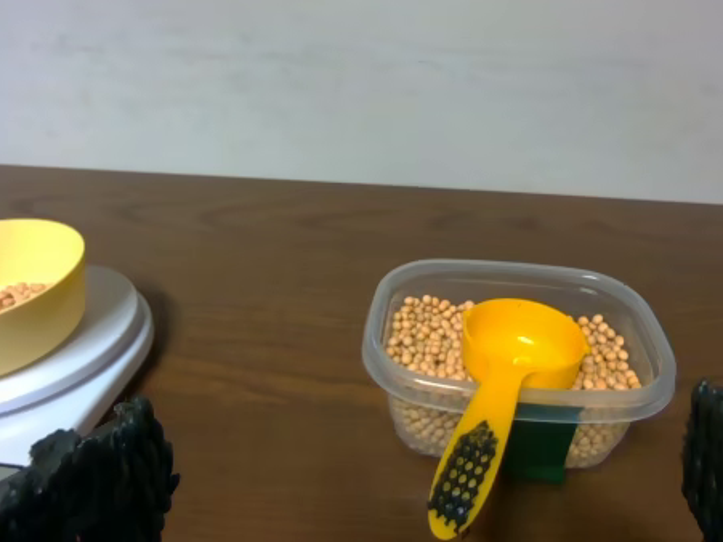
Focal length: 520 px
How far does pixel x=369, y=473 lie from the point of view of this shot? 28.6 cm
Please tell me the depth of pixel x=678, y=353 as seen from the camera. 35.9 cm
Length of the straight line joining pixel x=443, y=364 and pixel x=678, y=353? 20.2 cm
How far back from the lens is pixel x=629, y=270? 45.7 cm
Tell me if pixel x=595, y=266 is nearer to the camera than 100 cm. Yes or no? Yes
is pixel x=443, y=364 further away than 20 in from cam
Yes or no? No
